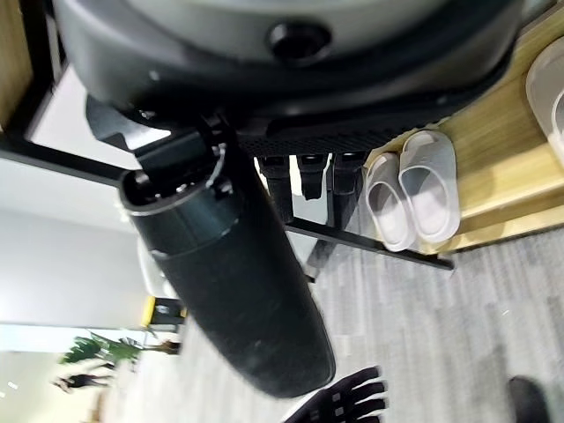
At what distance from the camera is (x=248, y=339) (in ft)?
0.220

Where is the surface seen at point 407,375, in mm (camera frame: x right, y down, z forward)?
(361, 447, 763)

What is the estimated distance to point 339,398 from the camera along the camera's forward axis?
368 millimetres

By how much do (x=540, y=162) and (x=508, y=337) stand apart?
41.1cm

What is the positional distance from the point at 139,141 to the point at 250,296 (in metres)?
0.041

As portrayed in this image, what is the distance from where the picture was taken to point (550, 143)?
397 millimetres

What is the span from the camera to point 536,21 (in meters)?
0.392

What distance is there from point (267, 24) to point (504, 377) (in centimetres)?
83.0

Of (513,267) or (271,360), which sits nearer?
(271,360)

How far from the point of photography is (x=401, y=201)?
56.7 cm

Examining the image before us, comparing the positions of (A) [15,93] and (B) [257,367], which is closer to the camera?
(B) [257,367]

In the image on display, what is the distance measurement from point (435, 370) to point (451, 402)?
0.238 ft

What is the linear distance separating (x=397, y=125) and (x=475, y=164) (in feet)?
1.817

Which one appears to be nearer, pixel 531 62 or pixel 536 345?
pixel 531 62

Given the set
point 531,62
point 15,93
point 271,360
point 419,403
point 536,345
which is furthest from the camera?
point 419,403

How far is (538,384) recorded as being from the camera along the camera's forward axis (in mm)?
537

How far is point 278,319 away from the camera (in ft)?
0.221

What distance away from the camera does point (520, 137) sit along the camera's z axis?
44.8cm

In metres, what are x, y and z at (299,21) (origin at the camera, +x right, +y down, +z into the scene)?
(0.003, -0.030, 0.041)

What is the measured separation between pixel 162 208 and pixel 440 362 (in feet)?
2.869

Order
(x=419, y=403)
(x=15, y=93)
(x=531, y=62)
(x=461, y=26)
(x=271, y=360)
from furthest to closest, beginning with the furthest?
1. (x=419, y=403)
2. (x=531, y=62)
3. (x=15, y=93)
4. (x=271, y=360)
5. (x=461, y=26)

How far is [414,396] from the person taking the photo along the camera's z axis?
0.734 metres

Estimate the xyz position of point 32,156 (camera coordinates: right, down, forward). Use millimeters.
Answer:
(-314, -79, 338)
